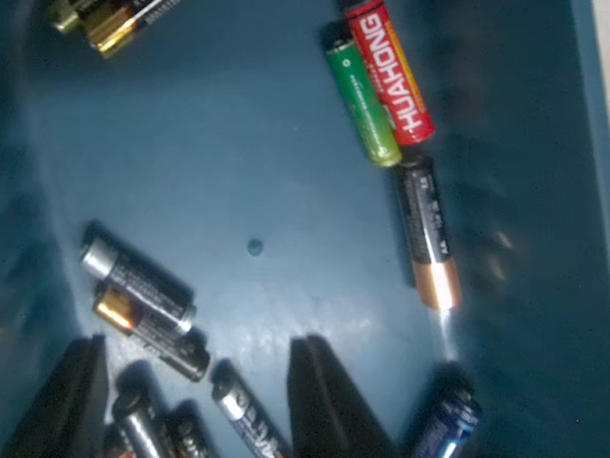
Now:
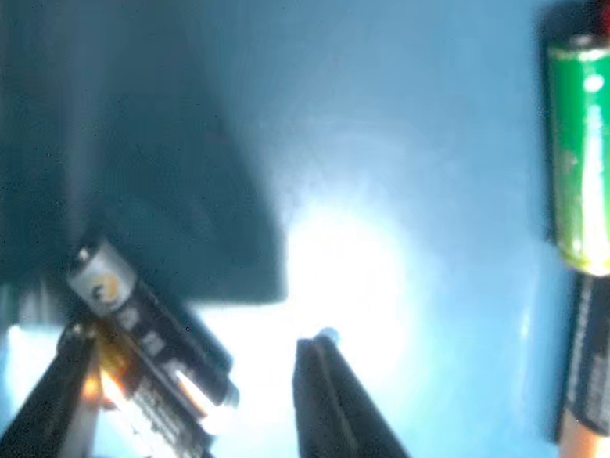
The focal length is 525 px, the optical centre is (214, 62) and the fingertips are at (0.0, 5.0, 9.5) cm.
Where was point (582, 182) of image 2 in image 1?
[363, 117]
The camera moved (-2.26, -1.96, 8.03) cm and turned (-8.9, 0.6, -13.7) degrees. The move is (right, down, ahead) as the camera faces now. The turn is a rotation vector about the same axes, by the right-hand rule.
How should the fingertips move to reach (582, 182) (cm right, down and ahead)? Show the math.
In image 1: (363, 117)
Lens distortion: small
Without the rotation = (363, 117) rotated by (8.9, -0.6, 13.7) degrees = (348, 69)
Shift in x = 348 − 582 = -234 px
Pixels from centre = 348 − 214 = 134 px
Depth = (focal length × move right − pixels from centre × move ahead) ÷ shift = (525 × (-2.26) − 134 × 8.03) ÷ (-234) = (-1186.5 − 1076.02) ÷ (-234) = -2262.52 ÷ (-234) = 9.7 cm
Right of the camera = (x − centre x) × depth ÷ focal length = (582 − 214) × 9.7 ÷ 525 = 6.8 cm
Down from the camera = (y − centre y) × depth ÷ focal length = (182 − 62) × 9.7 ÷ 525 = 2.2 cm
From the fingertips = (right, down, depth) − fingertips = (6.8, 2.2, 9.7) − (0.0, 5.0, 9.5) = (6.8, -2.8, 0.2) cm
Would the fingertips close on that exact spot? no
